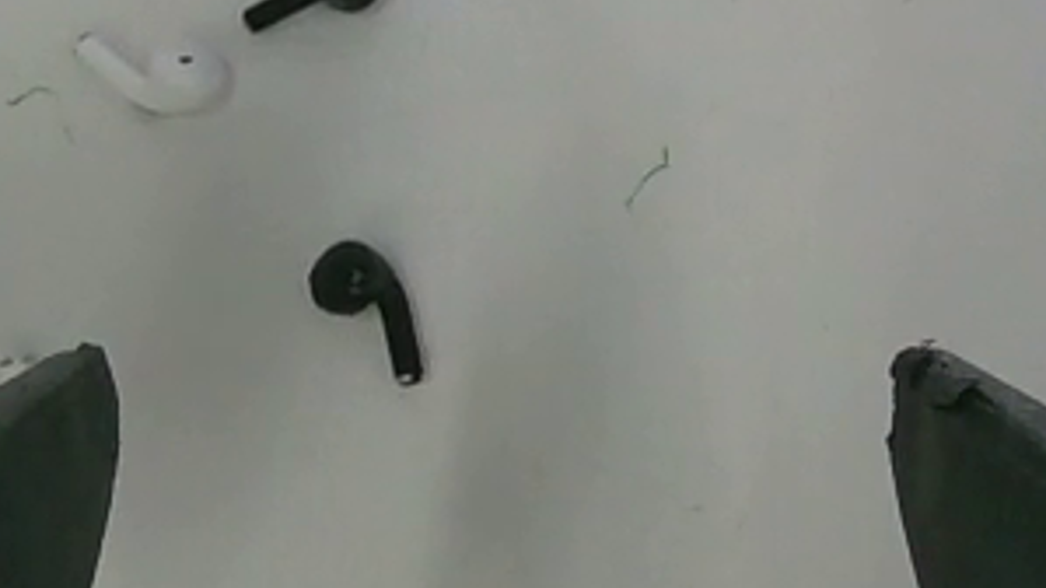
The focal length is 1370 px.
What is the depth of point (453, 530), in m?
0.27
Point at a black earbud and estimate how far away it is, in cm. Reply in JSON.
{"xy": [351, 278], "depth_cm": 27.8}
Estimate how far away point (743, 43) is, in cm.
31.3
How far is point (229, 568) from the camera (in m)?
0.27
